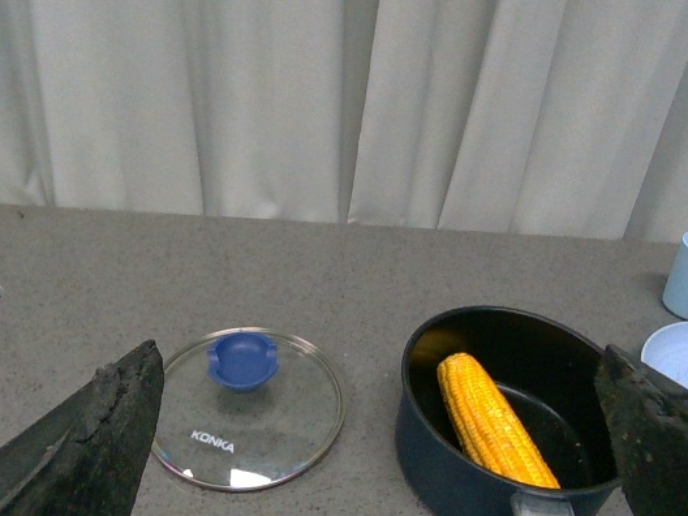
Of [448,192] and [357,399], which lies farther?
[448,192]

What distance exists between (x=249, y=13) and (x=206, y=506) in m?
0.493

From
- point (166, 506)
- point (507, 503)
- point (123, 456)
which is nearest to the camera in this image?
point (123, 456)

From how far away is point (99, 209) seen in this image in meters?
0.703

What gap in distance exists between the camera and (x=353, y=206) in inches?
27.57

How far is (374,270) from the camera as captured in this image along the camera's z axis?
629 mm

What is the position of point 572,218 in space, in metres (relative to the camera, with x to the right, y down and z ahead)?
(0.313, -0.054, 0.721)

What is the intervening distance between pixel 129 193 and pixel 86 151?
0.241 ft

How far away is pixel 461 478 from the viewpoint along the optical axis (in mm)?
326

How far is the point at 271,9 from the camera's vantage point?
56.6cm

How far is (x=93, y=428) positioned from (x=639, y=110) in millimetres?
716

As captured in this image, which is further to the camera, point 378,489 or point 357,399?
point 357,399

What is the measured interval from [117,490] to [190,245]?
586 mm

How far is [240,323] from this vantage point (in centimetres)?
53.1

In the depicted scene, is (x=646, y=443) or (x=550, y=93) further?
(x=550, y=93)

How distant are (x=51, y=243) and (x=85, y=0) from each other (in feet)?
0.925

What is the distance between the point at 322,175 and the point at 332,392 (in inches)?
12.22

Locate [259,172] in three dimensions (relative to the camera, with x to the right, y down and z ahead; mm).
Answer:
(-111, -112, 683)

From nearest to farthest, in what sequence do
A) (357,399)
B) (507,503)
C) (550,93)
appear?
1. (507,503)
2. (357,399)
3. (550,93)

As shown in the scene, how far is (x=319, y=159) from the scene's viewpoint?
659 millimetres

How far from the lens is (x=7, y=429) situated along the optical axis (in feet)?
1.316

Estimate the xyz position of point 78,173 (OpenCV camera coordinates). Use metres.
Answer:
(-0.352, -0.111, 0.678)

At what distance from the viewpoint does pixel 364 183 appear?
0.674m
